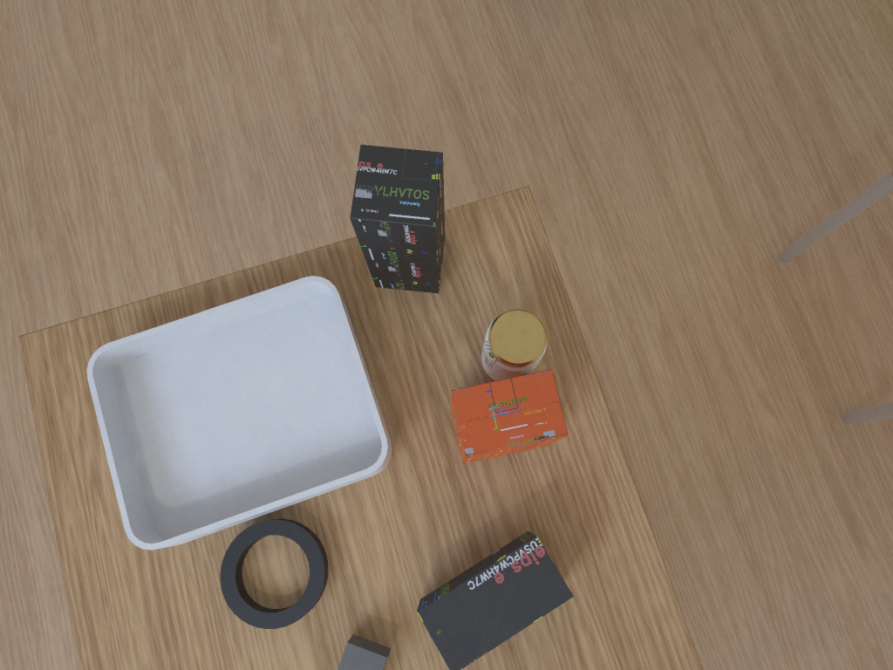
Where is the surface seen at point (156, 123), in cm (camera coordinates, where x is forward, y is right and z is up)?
(170.6, -69.2, 50.5)

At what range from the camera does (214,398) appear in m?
0.790

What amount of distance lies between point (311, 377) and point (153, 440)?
0.602ft

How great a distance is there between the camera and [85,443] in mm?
783

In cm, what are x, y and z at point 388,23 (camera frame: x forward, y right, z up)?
(176.0, -14.3, 76.7)

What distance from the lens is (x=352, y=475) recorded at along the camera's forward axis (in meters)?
0.720

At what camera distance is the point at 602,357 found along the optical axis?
157.9 centimetres

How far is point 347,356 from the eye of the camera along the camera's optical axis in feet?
2.621

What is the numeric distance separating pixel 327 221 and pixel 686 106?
896mm

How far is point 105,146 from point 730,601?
172.3cm

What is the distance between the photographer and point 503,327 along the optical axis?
688mm

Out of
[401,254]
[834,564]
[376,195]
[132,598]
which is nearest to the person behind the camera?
[376,195]

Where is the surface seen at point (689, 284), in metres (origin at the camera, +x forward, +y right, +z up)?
(1.613, 0.548, 0.113)

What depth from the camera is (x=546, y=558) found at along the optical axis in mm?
678

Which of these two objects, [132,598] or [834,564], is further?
[834,564]

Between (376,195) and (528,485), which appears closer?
(376,195)

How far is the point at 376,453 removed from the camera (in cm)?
77.6

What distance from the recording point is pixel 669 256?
5.339 ft

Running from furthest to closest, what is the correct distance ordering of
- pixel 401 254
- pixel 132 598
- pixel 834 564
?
1. pixel 834 564
2. pixel 132 598
3. pixel 401 254

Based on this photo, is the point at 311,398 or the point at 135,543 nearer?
the point at 135,543

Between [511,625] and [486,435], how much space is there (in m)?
0.188

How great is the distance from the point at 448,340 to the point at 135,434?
0.358 m

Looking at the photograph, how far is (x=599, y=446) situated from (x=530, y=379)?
0.621 ft
